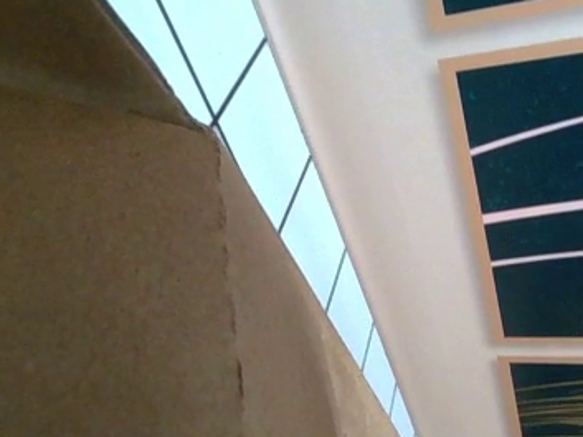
Which is closer: the spot at column 423, row 271, the spot at column 370, row 55?
=> spot at column 370, row 55
Depth of the spot at column 228, row 46 from the viewer? (Unit: millimetres) Digits only.
=> 403
Please tell me the depth of the spot at column 530, row 94 as seen from the camera. (Unit: millimetres) Digits only.
=> 470
What's the length of the vector from the spot at column 309, row 249 to the spot at column 530, row 94? (Unit: millimetres) Digits only.
=> 196
